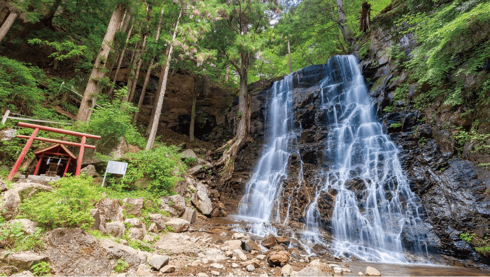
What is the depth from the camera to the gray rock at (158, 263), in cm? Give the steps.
Edge pixels: (147, 260), (169, 260)
Physical size across the view ~ 40.0 cm
Size in the image = 169 - 147 = 22 px
Focal length ~ 200 px
Distance from the camera = focal length * physical size / size in the image = 200 * 40.0 / 22 = 363.6 cm
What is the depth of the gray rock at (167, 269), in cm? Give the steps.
Edge pixels: (159, 269), (175, 268)
Physical size across the view ~ 28.9 cm
Size in the image = sqrt((175 - 159)**2 + (269 - 268)**2) = 16 px
Distance from the camera = focal length * physical size / size in the image = 200 * 28.9 / 16 = 361.2 cm
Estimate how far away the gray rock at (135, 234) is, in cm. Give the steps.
Edge pixels: (128, 235), (144, 235)
Physical size across the view ~ 38.1 cm
Size in the image = 144 - 128 = 16 px
Distance from the camera = focal length * physical size / size in the image = 200 * 38.1 / 16 = 476.2 cm
